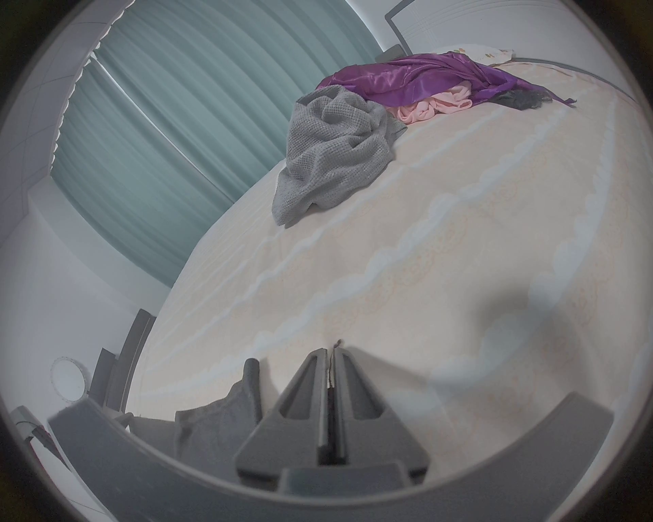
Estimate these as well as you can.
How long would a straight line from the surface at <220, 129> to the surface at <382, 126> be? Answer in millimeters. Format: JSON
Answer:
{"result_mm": 1414}
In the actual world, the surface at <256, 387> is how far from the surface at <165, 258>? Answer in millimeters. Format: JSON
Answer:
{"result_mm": 2498}
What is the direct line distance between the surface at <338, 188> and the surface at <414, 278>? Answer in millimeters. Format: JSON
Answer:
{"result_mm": 124}
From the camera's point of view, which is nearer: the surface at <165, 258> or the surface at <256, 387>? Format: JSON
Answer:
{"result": "surface at <256, 387>"}
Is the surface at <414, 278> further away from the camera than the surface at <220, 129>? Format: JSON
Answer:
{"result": false}
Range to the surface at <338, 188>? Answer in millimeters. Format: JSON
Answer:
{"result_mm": 175}
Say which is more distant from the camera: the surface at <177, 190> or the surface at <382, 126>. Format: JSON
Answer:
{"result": "surface at <177, 190>"}
